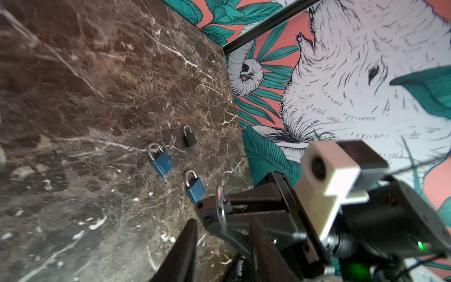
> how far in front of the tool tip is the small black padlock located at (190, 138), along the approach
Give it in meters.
0.295 meters.
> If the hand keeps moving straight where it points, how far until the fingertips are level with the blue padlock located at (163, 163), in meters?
0.200 meters.
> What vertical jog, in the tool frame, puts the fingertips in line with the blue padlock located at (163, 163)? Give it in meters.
Down by 0.101 meters.
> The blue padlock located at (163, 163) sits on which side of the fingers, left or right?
Left.
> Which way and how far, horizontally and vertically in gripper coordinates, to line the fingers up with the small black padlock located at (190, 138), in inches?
Left by 2.9 inches and down by 3.8 inches.
